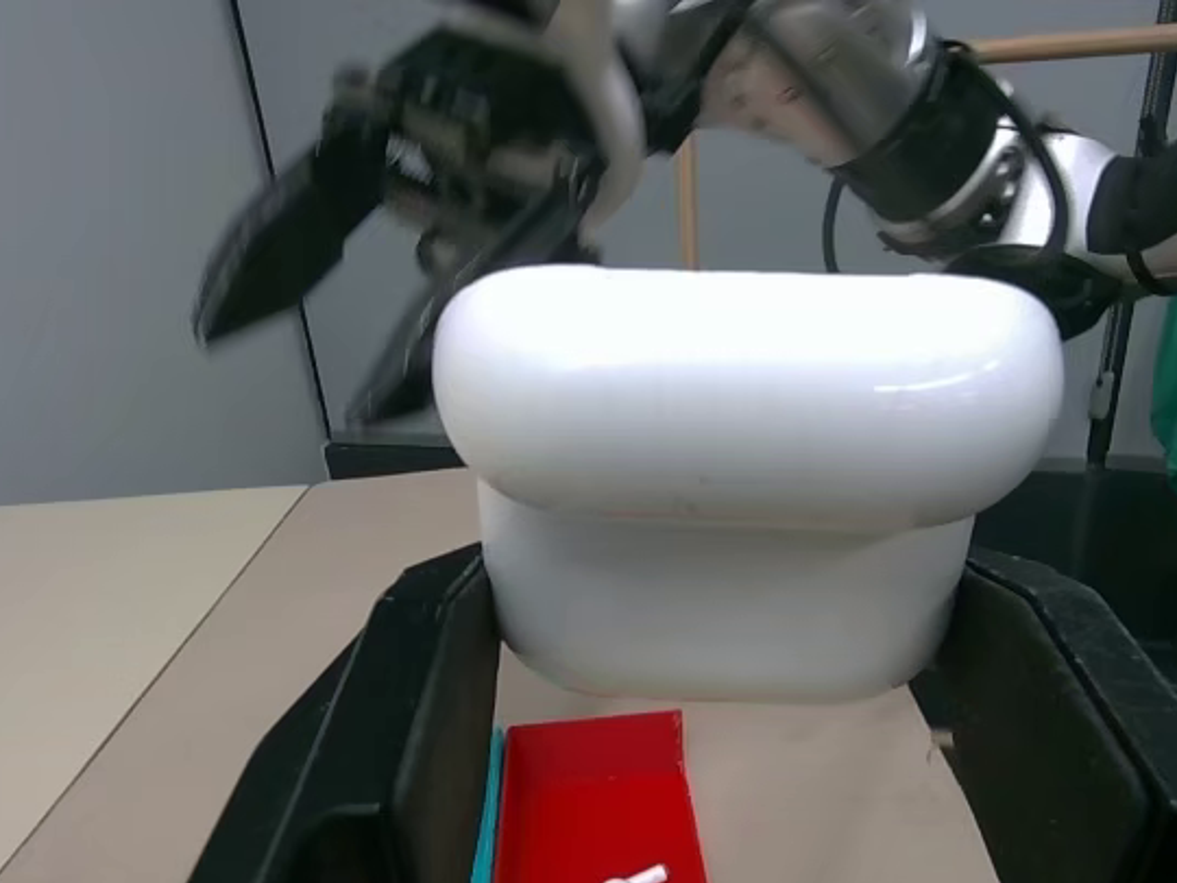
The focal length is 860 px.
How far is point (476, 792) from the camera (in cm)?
8.5
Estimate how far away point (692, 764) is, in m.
0.36
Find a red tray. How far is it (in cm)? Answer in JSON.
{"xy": [598, 805], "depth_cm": 34.7}
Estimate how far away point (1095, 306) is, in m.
0.35
